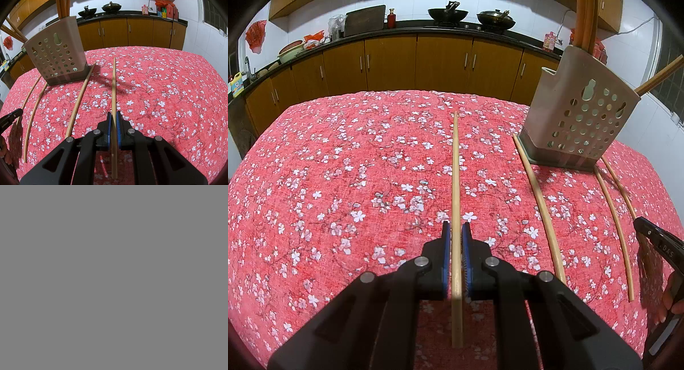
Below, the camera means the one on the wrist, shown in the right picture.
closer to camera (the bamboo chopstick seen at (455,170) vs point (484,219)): point (484,219)
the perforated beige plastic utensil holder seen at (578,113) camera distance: 137 mm
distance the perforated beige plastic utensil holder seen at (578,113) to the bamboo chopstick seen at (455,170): 144 mm
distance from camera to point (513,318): 43 mm
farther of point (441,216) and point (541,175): point (541,175)
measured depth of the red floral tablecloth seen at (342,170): 152 mm
